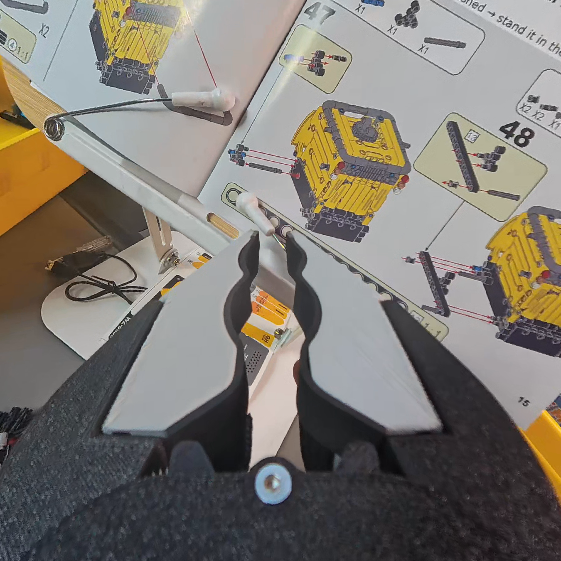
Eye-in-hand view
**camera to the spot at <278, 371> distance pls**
Approximately 315 mm.

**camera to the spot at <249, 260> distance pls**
Approximately 119 mm.

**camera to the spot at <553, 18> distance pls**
Approximately 125 mm.

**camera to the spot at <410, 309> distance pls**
Approximately 156 mm.

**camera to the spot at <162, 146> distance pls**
Approximately 160 mm.

